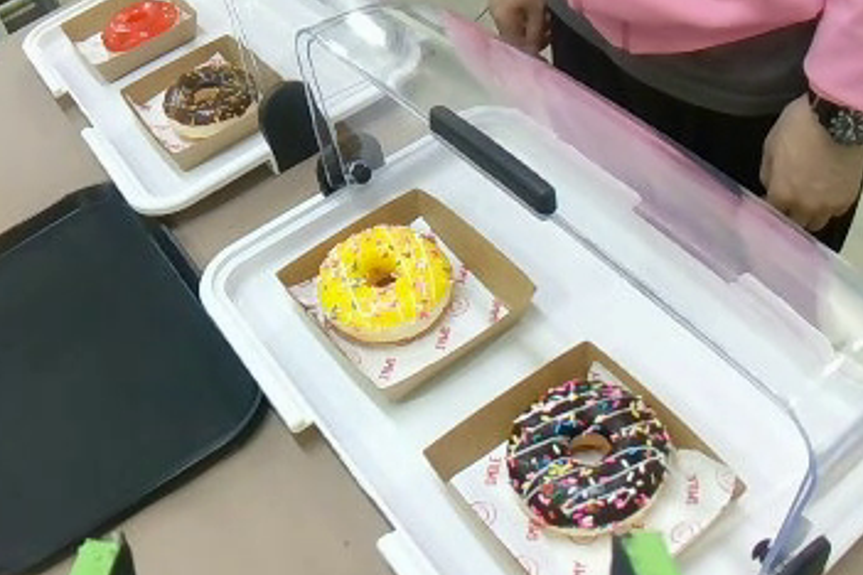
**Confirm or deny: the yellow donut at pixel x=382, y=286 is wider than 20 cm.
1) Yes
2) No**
2)

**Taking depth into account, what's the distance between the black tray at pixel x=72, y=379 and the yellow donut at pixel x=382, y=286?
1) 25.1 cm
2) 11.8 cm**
1)

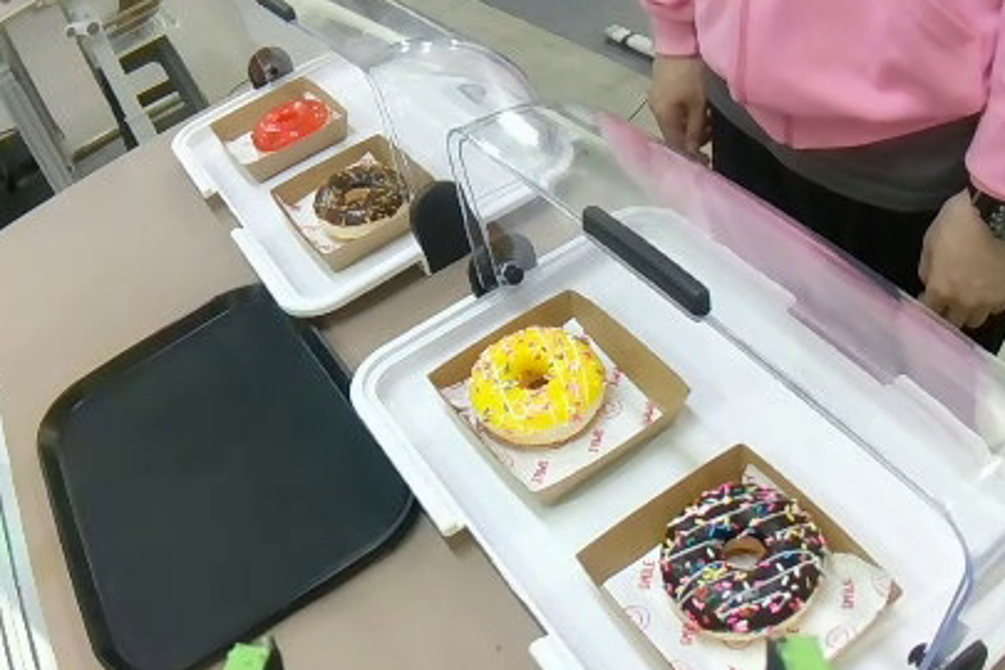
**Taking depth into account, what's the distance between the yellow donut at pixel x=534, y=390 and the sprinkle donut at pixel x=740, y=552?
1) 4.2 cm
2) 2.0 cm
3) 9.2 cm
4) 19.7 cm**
4)

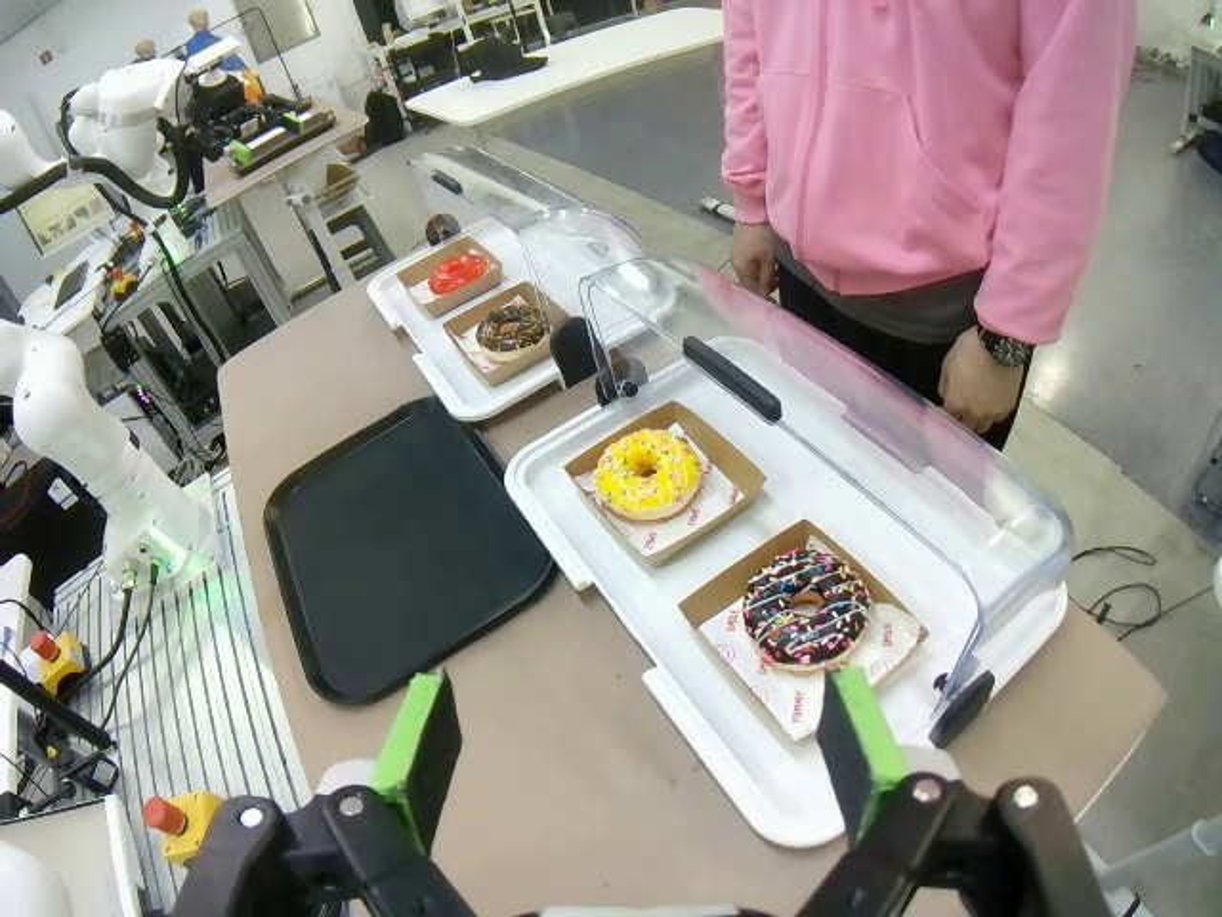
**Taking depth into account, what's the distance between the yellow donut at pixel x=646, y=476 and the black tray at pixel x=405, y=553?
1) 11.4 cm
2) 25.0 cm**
2)

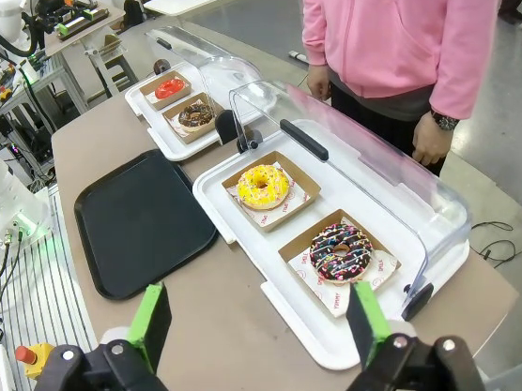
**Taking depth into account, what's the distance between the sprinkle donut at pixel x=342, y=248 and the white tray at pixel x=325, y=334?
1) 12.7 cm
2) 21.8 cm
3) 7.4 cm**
1)

